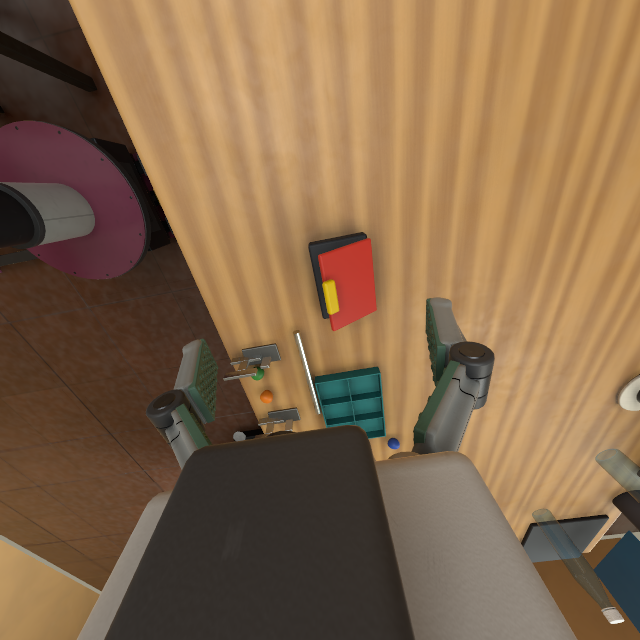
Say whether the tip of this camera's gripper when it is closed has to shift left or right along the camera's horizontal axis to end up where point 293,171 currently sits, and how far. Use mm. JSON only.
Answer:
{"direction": "left", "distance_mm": 35}

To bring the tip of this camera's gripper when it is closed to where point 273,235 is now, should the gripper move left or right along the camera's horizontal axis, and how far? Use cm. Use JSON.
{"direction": "left", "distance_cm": 7.0}

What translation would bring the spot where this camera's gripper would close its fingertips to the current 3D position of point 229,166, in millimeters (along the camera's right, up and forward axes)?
(-123, 222, 180)

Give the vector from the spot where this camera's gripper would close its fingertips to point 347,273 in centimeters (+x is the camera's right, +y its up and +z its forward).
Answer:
(4.2, 7.7, 19.5)

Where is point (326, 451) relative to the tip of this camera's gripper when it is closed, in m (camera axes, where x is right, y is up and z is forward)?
(0.004, -0.011, -0.121)

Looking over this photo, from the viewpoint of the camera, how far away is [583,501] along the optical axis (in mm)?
809

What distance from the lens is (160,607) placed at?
0.026m

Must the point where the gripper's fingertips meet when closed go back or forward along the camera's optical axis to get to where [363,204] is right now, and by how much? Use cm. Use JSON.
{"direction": "forward", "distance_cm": 20.8}

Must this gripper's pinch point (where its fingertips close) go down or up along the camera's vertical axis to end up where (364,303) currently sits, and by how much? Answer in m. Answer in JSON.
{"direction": "up", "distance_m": 0.036}

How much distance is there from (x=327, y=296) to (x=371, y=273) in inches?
3.50

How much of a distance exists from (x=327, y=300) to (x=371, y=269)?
3.60 inches

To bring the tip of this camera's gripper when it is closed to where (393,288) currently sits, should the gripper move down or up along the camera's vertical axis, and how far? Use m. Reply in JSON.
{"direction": "up", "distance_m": 0.065}

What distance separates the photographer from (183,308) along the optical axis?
4.152 feet

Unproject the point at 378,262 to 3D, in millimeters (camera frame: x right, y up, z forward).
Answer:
(98, 96, 408)

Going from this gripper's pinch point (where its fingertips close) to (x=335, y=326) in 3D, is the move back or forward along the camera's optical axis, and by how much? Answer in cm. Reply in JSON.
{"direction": "forward", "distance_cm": 21.6}

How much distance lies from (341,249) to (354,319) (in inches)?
4.47

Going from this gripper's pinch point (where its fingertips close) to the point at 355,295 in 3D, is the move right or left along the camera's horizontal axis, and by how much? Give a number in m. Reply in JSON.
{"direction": "right", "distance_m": 0.057}

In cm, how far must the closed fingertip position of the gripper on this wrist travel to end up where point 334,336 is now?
31.9

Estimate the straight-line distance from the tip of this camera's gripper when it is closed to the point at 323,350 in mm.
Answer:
336

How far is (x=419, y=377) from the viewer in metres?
0.531
